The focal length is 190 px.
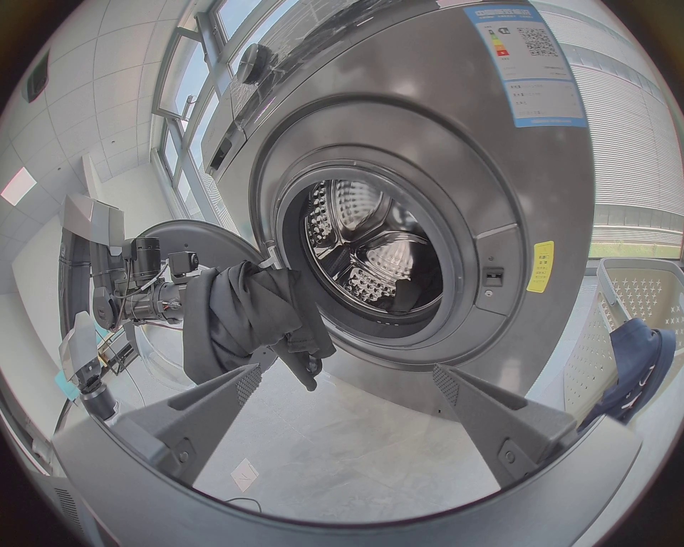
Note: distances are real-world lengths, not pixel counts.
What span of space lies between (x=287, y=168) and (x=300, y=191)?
41 millimetres

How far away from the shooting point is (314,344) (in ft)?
0.791

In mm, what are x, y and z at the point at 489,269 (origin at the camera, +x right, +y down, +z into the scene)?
(148, -4, 156)

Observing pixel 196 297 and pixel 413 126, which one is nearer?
pixel 413 126

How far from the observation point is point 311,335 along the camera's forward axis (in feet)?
0.784

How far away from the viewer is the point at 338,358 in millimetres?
482

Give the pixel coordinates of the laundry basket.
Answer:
(641, 278)

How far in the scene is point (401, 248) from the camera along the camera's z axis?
1.741 feet

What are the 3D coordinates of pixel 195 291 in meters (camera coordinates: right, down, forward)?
(-0.170, 0.022, 0.178)

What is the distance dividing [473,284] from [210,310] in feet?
0.963

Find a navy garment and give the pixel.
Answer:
(634, 364)

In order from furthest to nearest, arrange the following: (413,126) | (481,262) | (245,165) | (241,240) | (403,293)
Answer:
(403,293) → (241,240) → (245,165) → (481,262) → (413,126)

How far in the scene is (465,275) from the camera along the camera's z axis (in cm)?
17.6

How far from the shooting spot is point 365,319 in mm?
397

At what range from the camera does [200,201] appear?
1.971m

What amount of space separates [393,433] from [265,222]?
61.4 cm

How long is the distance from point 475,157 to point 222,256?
16.12 inches

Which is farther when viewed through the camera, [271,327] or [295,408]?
[295,408]

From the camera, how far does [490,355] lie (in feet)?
0.658
